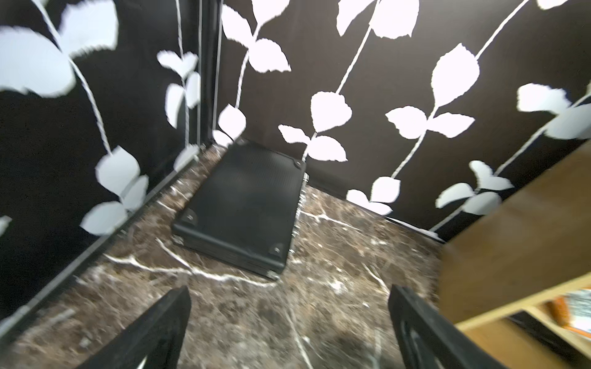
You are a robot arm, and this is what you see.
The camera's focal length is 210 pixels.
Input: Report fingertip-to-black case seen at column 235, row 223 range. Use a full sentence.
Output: From the end effector fingertips to the black case it is 11.6 in.
